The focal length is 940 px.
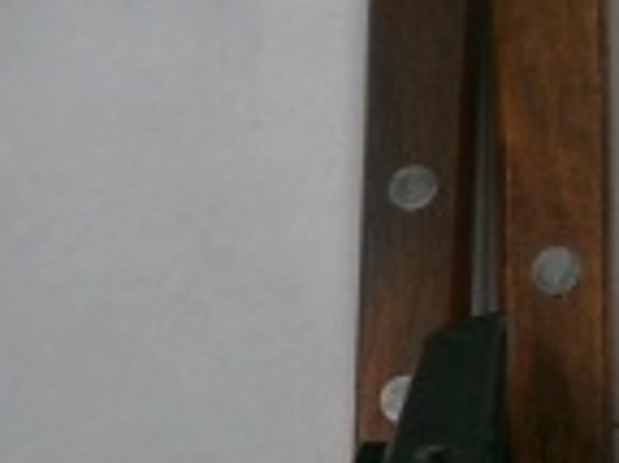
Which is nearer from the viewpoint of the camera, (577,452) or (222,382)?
(577,452)

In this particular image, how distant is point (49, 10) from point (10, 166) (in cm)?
2.5

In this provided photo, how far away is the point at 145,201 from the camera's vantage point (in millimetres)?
139

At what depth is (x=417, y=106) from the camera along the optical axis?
0.125 metres

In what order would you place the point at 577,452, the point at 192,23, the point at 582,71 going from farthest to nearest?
1. the point at 192,23
2. the point at 582,71
3. the point at 577,452

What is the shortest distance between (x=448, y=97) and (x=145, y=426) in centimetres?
5.8

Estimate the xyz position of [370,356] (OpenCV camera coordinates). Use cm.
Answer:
(0.7, 1.4, 10.5)

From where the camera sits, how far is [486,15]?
13.2 cm

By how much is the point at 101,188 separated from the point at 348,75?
0.038m

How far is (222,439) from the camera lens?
0.125 m

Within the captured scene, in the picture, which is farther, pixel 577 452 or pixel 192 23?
pixel 192 23

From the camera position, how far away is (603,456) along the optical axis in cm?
9.9

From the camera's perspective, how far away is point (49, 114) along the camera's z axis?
14.7 cm

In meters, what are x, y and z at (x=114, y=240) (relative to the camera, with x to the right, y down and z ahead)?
(-0.026, 0.002, 0.138)

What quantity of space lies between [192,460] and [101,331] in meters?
0.022

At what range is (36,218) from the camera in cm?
14.2

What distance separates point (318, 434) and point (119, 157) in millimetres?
49

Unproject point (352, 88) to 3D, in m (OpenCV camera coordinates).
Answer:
(0.007, -0.020, 0.137)

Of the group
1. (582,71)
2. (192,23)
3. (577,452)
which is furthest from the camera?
(192,23)

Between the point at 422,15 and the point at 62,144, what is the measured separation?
2.13 inches

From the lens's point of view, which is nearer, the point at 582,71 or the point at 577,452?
the point at 577,452

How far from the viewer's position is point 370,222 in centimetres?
12.1

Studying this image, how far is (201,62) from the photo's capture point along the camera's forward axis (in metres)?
0.144
